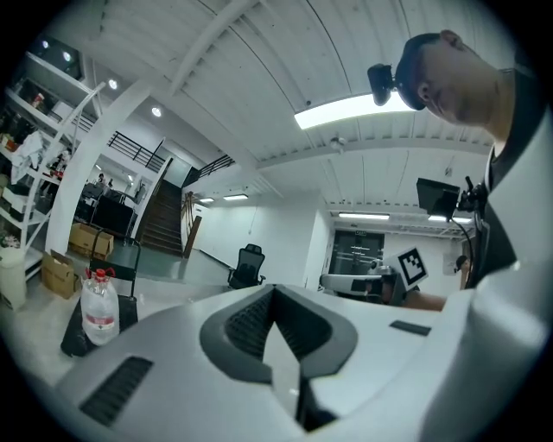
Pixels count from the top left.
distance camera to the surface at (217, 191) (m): 4.98
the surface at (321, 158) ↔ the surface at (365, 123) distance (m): 0.80
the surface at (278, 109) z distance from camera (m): 1.43
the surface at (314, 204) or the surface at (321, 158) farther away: surface at (314, 204)
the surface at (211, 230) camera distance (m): 5.29
